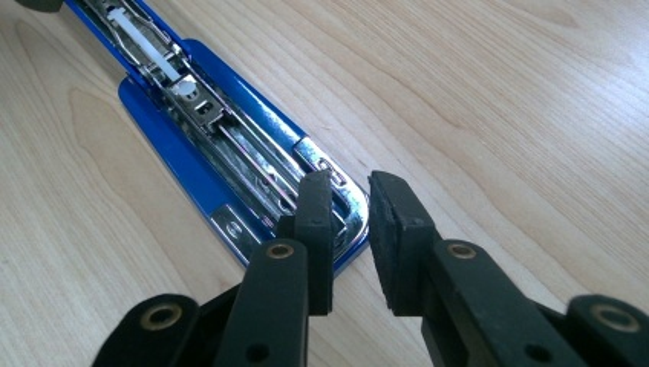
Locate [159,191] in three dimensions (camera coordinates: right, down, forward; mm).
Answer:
(-75, 4, 151)

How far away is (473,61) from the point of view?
0.17 meters

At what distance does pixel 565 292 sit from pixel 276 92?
156mm

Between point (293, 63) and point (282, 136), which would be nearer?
point (282, 136)

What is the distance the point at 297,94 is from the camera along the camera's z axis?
0.17 meters

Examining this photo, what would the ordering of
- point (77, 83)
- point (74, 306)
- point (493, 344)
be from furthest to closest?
point (77, 83) > point (74, 306) > point (493, 344)

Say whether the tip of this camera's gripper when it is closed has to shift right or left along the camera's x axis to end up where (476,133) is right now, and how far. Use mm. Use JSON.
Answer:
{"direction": "right", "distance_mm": 64}

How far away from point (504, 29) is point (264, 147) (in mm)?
144

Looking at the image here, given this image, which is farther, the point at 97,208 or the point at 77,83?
the point at 77,83

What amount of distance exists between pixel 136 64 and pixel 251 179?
0.07m

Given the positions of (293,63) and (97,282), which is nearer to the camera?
(97,282)

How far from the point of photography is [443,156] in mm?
155

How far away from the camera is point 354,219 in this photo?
0.430ft

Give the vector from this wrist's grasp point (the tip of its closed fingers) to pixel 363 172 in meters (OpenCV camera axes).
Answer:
(0.009, -0.012, 0.041)

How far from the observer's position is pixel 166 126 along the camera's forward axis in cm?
14.7

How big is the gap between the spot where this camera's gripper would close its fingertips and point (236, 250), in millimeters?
48

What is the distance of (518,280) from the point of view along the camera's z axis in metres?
0.14

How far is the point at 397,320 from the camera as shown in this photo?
133mm

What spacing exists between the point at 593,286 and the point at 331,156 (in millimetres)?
123

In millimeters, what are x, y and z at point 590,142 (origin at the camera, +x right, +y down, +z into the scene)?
(126, -19, 157)

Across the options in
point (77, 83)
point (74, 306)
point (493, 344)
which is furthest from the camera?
point (77, 83)

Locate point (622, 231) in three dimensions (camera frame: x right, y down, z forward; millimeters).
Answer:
(129, 21, 143)

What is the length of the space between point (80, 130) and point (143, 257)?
7.3 cm

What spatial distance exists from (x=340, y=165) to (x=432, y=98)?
0.192 feet

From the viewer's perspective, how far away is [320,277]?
0.07 m

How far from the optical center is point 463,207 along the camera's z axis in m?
0.15

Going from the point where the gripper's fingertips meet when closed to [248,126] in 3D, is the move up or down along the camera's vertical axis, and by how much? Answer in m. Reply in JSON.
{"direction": "up", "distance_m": 0.031}
